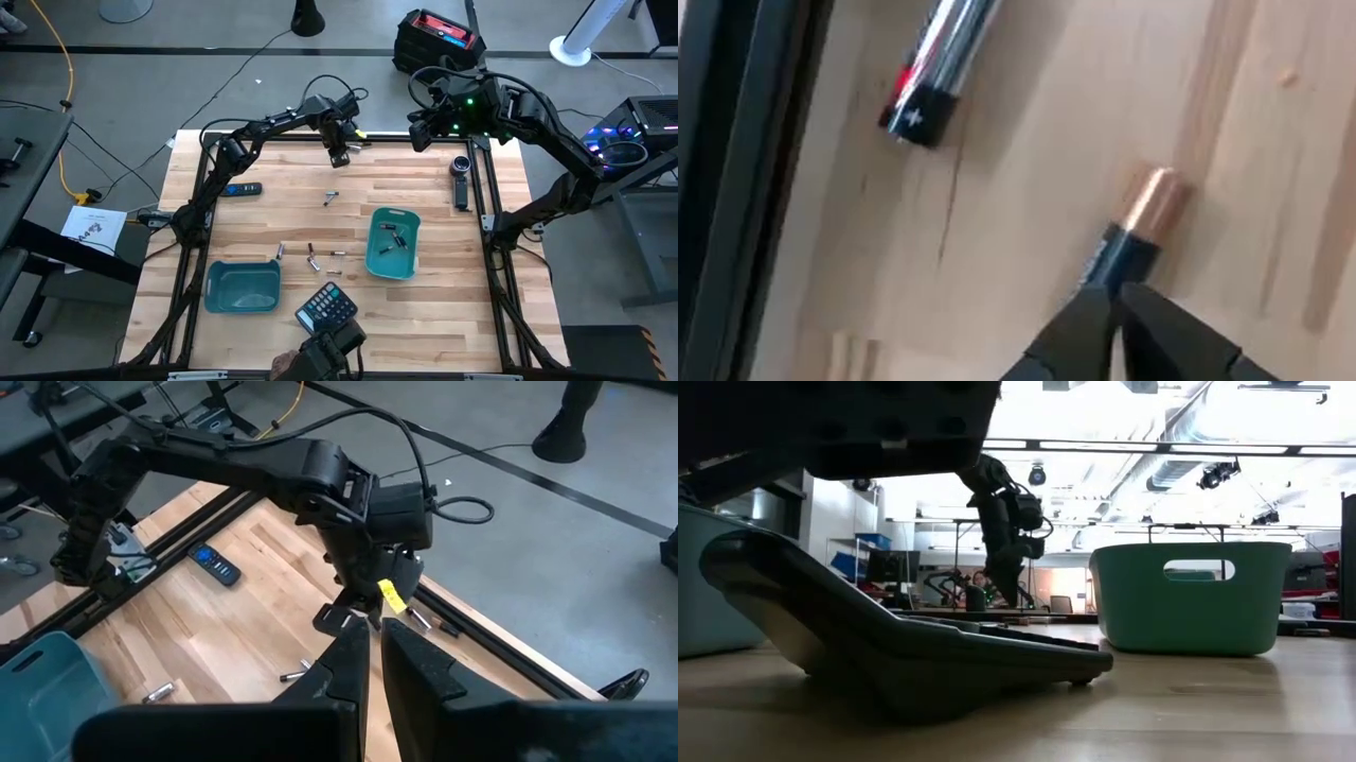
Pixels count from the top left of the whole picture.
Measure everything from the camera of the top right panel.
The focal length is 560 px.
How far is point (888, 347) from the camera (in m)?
0.13
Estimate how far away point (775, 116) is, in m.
0.12
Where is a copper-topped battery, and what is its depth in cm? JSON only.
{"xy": [1140, 227], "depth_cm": 13.3}
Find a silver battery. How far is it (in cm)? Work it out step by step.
Position in the image: (947, 26)
Opposite edges: (927, 21), (981, 44)
Span in pixels = sqrt((981 - 927)^2 + (44 - 21)^2) = 59 px
Physical span ≈ 1.2 cm
Depth = focal length * physical span / span in pixels = 560 * 1.2 / 59 = 11.4 cm
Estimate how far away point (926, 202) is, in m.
0.13
